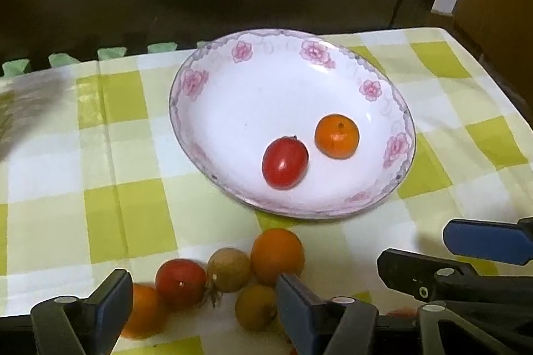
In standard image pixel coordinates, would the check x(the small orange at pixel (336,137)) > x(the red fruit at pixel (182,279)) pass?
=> yes
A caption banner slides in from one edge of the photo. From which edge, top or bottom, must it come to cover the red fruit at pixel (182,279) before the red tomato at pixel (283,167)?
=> bottom
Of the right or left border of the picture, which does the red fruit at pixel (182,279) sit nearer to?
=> left
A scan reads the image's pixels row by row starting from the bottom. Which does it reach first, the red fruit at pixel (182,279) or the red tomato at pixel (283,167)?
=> the red fruit
